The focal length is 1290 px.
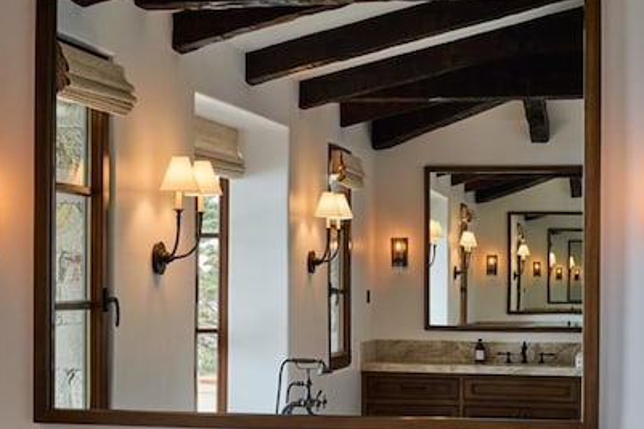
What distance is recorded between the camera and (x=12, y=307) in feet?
11.4

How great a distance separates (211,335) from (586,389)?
0.97 metres

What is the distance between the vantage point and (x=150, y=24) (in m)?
3.45

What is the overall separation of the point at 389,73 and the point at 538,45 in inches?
15.2

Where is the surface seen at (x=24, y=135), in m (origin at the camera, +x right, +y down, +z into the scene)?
(-0.80, -0.21, 3.49)

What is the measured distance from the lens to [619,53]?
3.20 metres

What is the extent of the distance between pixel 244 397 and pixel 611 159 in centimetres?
111

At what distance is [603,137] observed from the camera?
126 inches

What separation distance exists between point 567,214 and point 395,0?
0.71 metres

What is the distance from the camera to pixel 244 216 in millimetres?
3393

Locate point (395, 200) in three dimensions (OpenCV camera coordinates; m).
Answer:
(0.19, -0.04, 3.35)

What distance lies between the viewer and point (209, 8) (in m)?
3.43

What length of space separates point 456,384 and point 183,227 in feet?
2.68

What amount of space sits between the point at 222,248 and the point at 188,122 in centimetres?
34

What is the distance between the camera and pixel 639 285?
317 cm

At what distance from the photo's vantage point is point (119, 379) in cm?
342

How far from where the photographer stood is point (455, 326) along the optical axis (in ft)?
10.9

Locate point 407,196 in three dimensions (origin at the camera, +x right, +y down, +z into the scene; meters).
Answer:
(0.22, -0.05, 3.35)
